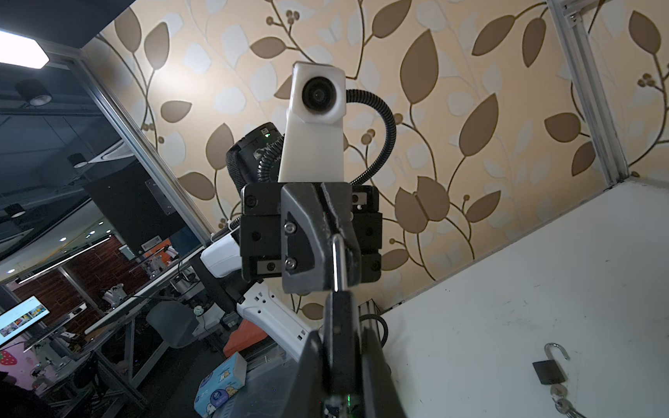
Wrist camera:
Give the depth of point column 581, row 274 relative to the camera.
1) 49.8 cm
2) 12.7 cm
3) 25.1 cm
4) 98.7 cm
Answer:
1) 49.8 cm
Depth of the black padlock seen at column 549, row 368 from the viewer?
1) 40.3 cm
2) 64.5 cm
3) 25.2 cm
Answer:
1) 40.3 cm
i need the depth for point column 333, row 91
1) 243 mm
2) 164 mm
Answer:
2) 164 mm
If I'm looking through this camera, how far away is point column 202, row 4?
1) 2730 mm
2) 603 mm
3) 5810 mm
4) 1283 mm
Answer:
2) 603 mm
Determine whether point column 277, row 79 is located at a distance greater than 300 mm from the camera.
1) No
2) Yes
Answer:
2) Yes
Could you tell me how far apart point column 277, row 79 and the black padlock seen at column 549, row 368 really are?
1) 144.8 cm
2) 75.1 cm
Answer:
2) 75.1 cm
